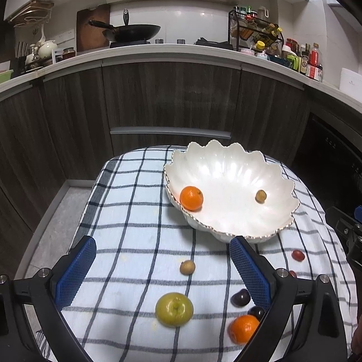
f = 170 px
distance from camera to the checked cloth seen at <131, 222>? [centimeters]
about 29.7 cm
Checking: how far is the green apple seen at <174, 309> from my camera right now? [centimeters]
about 15.8 cm
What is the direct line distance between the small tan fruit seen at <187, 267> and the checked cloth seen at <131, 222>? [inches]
about 5.2 in
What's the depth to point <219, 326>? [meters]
about 0.168 m
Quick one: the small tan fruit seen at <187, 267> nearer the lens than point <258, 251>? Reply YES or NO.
YES
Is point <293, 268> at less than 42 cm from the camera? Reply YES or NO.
YES
